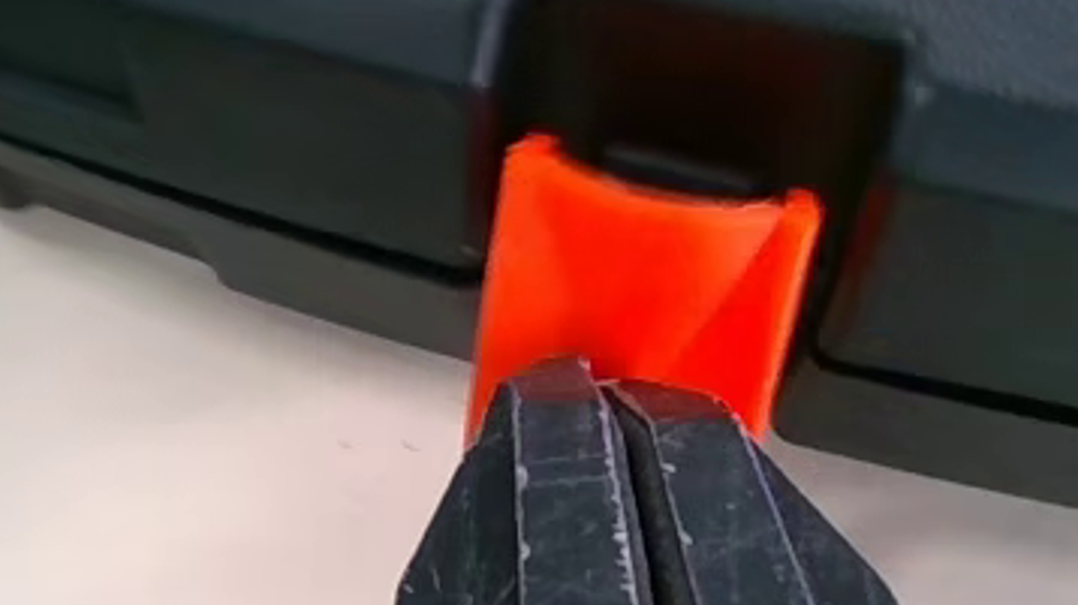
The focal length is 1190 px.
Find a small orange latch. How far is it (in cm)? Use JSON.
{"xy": [666, 287], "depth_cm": 10.6}
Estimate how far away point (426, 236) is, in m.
0.129
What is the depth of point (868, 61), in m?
0.101
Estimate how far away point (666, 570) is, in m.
0.070
